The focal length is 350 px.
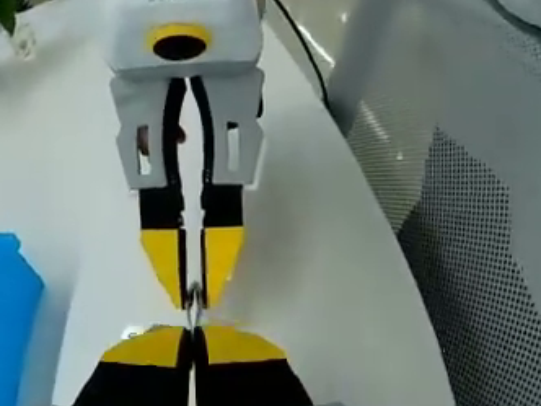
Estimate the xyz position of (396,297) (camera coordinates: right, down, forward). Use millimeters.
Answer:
(85, 62, 210)

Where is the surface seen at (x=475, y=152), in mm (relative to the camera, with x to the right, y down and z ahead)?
(156, -32, 224)

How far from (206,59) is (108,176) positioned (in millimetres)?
206

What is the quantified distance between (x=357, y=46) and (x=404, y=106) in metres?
0.09

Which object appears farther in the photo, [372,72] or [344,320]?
[372,72]

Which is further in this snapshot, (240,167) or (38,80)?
(38,80)

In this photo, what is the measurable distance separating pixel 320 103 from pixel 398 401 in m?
0.29

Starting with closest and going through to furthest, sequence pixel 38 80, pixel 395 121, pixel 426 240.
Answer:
pixel 426 240 < pixel 395 121 < pixel 38 80

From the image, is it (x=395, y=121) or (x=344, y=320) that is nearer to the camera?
(x=344, y=320)

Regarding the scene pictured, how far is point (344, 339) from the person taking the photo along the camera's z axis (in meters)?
0.19

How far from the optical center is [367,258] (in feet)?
0.76

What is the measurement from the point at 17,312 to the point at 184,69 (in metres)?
0.20

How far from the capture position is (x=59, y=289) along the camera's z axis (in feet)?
0.71

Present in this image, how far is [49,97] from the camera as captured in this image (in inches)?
17.36

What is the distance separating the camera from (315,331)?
20.0 centimetres

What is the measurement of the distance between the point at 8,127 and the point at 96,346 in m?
0.39

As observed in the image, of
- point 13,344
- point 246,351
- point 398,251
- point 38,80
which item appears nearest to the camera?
point 246,351

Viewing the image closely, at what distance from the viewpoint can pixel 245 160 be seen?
179mm

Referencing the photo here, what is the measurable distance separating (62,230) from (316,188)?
219 millimetres

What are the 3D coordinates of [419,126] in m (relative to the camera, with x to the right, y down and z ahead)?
(0.131, -0.061, 0.273)

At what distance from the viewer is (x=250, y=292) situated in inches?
8.64

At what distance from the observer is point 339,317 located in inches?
8.06

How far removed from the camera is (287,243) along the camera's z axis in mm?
245
